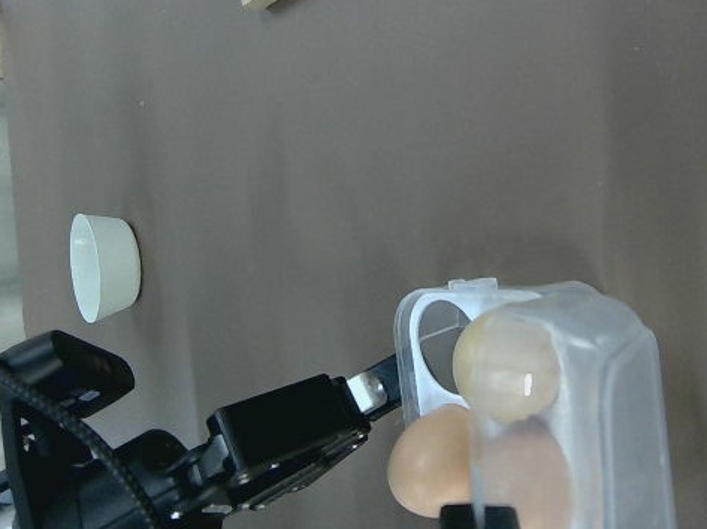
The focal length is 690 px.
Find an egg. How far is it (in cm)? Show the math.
Pixel: (504, 356)
Edge pixels: (490, 416), (523, 320)
Size in the image = √((523 − 490)² + (416 − 320)²) = 102 px
Actual size ≈ 3.2 cm
Distance from the camera = focal length × actual size / size in the image = 690 × 3.2 / 102 = 21.6 cm
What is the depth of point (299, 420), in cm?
31.5
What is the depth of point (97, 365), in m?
0.37
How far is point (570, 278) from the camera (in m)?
0.30
